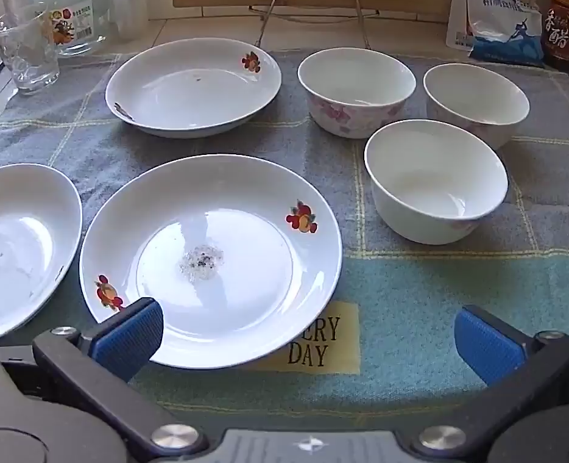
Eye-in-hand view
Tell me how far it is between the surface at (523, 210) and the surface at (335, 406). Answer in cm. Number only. 24.4
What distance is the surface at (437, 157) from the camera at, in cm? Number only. 36.5
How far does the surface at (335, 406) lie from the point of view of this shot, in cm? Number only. 26.4
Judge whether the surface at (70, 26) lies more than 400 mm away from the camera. yes
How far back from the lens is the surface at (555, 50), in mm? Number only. 532
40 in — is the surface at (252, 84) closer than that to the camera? yes
